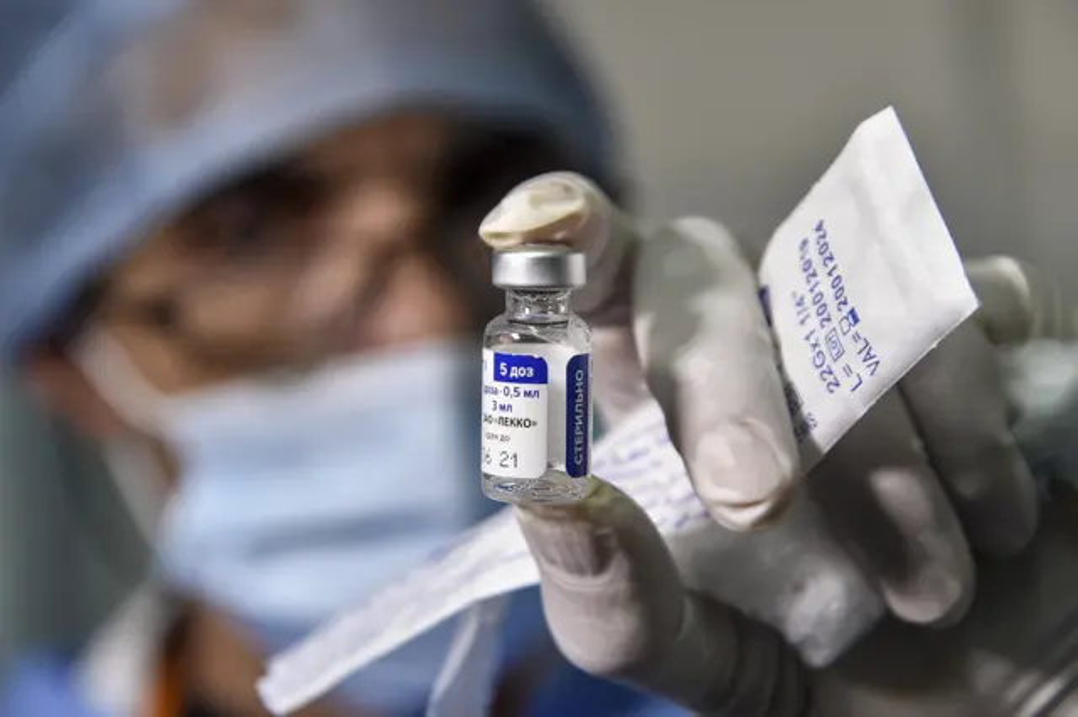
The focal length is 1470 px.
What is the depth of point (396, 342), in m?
0.380
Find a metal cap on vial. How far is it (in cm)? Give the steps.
Pixel: (539, 268)
Endpoints: (494, 268), (585, 268)
Apparent span = 585 - 494 = 91 px
Real span ≈ 1.4 cm
Distance from the camera = focal length · real span / apparent span = 1470 · 1.4 / 91 = 22.6 cm
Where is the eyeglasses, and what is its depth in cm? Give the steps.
Pixel: (292, 239)
Endpoints: (83, 317), (561, 165)
Apparent span = √((561 - 83)² + (317 - 165)²) = 502 px
Real span ≈ 13.2 cm
Distance from the camera = focal length · real span / apparent span = 1470 · 13.2 / 502 = 38.7 cm
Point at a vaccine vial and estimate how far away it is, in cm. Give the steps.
Pixel: (536, 381)
Endpoints: (536, 502), (539, 246)
Apparent span = √((539 - 536)² + (502 - 246)²) = 256 px
Real span ≈ 3.9 cm
Distance from the camera = focal length · real span / apparent span = 1470 · 3.9 / 256 = 22.4 cm
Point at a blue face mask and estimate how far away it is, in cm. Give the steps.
Pixel: (314, 488)
Endpoints: (91, 381), (472, 522)
Apparent span = √((472 - 91)² + (522 - 381)²) = 406 px
Real span ≈ 10.5 cm
Distance from the camera = focal length · real span / apparent span = 1470 · 10.5 / 406 = 38.0 cm
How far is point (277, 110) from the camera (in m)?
0.365
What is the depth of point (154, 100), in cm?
36.8
